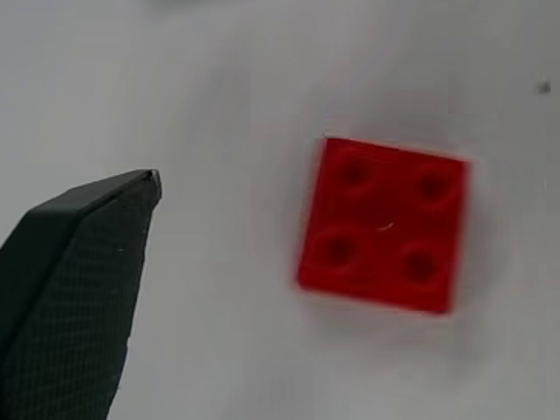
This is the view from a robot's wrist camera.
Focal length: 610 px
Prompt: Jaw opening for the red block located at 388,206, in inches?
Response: 1.1 inches, roughly.

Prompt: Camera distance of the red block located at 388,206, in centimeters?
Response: Maybe 12.0 centimeters.

